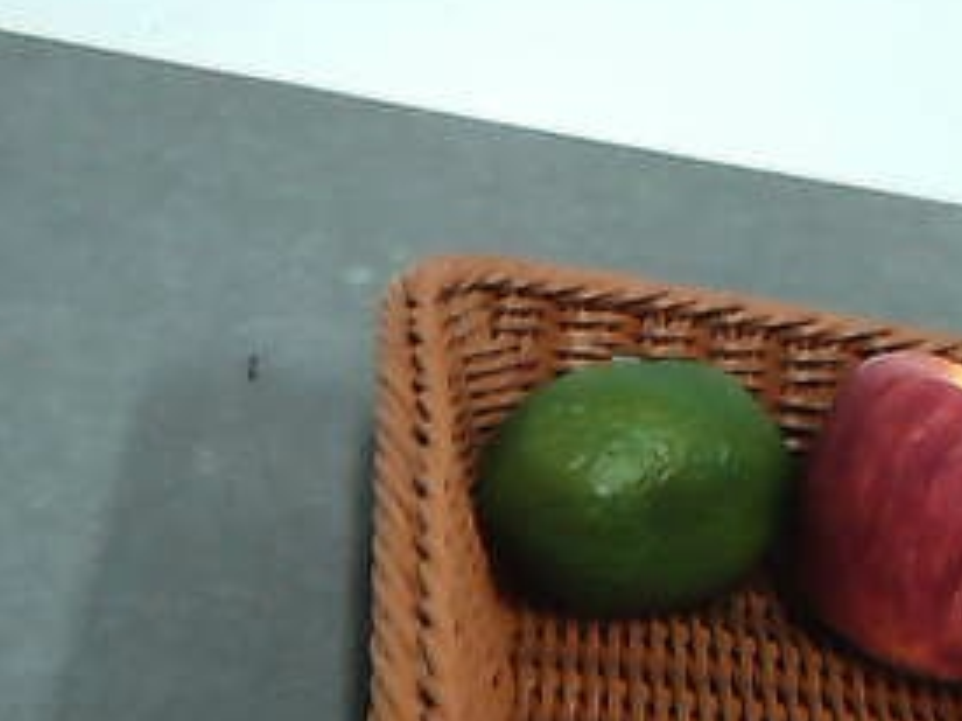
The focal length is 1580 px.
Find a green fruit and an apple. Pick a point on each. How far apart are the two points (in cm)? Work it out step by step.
Green fruit: at (634, 477), depth ≈ 34.3 cm
Apple: at (960, 488), depth ≈ 34.0 cm
Difference across the image ≈ 6.9 cm
Depth difference = 34.3 − 34.0 = 0.3 cm
Distance = √(difference across the image² + depth difference²) = √(6.9² + 0.3²) = 6.9 cm
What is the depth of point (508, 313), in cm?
40.8
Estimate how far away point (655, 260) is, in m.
0.617
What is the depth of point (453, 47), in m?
0.710
